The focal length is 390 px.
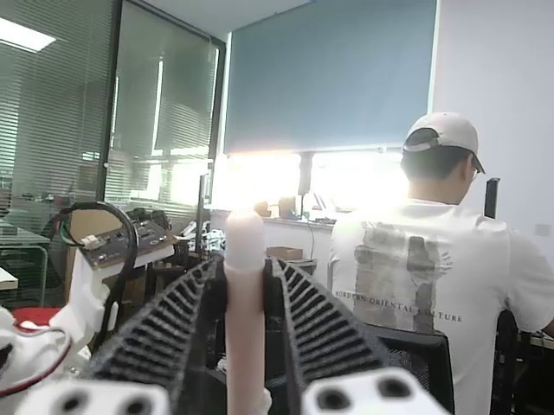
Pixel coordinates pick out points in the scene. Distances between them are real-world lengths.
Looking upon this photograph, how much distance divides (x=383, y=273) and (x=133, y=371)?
75.8 cm

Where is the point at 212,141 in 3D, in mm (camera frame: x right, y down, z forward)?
(-526, -553, 3543)

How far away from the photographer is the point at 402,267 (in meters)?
0.768

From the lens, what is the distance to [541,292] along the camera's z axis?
2.382 ft

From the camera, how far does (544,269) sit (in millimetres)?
731

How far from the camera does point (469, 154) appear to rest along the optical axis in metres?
0.829

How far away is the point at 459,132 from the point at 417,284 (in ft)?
1.082

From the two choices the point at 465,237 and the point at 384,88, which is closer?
the point at 465,237

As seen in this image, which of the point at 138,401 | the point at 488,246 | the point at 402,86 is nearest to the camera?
the point at 138,401

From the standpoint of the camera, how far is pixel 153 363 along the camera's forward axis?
8.3 cm

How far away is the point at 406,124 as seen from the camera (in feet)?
7.916

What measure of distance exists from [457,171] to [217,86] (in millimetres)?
3074

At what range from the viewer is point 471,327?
720mm

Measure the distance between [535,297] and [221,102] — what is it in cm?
318.5

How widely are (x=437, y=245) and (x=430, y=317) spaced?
0.445 feet

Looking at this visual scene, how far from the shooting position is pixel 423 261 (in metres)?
0.749

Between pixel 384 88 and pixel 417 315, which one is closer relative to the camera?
pixel 417 315

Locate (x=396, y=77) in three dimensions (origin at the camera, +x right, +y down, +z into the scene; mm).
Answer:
(792, -787, 2477)

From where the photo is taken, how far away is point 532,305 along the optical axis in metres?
0.730

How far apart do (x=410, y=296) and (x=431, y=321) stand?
0.179ft

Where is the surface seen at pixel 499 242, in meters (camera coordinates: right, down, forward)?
(0.419, 0.074, 0.725)

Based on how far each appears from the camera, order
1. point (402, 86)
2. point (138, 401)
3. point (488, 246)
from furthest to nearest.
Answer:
point (402, 86) > point (488, 246) > point (138, 401)

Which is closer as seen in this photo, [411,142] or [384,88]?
[411,142]
